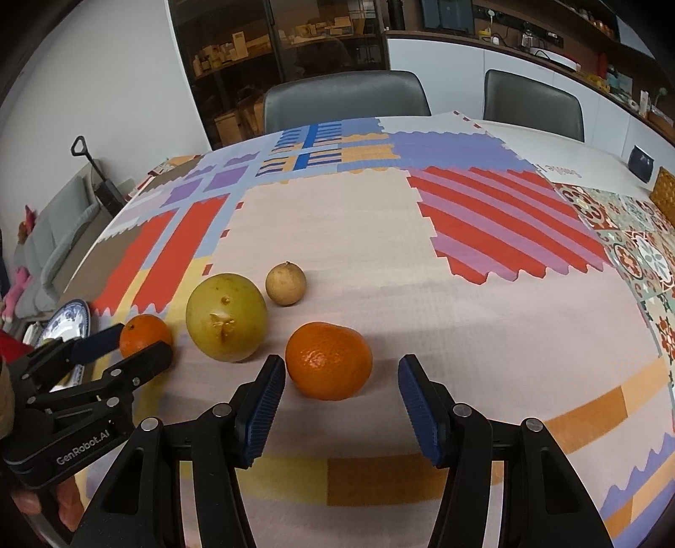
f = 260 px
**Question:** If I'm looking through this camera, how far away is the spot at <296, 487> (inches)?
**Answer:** ~3.8 in.

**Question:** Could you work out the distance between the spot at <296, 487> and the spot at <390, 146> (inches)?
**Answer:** ~15.0 in.

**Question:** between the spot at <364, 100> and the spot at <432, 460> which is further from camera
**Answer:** The spot at <364, 100>.

